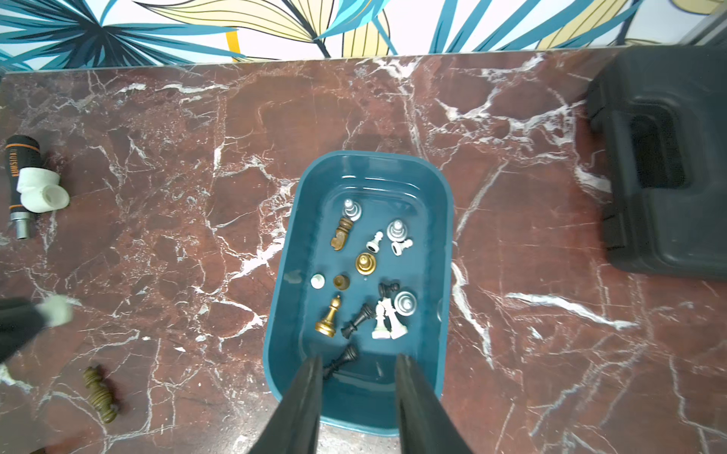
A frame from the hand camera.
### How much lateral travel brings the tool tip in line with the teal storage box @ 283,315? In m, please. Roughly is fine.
left: 0.08

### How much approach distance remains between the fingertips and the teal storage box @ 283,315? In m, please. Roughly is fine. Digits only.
0.13

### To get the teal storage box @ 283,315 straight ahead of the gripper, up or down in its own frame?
down

